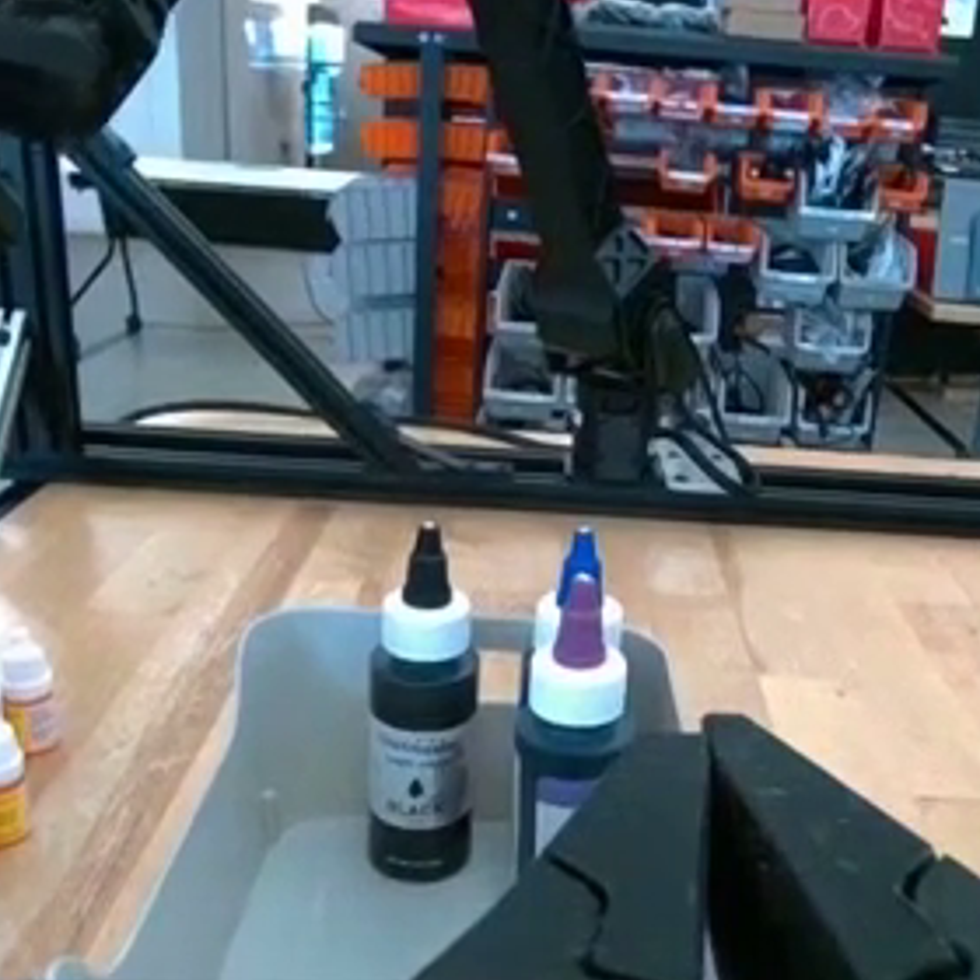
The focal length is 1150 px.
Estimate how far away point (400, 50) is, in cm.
246.7
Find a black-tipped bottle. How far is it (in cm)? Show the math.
Pixel: (425, 659)
Edges: (371, 701), (479, 705)
Apparent size = √((479 − 371)² + (705 − 701)²) = 108 px
Real size ≈ 3.3 cm
Distance = focal length × real size ÷ apparent size = 1150 × 3.3 ÷ 108 = 35.1 cm
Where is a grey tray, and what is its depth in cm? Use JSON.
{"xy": [278, 918], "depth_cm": 35.4}
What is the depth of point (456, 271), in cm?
250.8
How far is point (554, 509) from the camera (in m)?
0.725
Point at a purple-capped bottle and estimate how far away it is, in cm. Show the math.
Pixel: (572, 729)
Edges: (519, 717), (624, 721)
Apparent size = √((624 − 519)² + (721 − 717)²) = 105 px
Real size ≈ 2.9 cm
Distance = focal length × real size ÷ apparent size = 1150 × 2.9 ÷ 105 = 31.8 cm
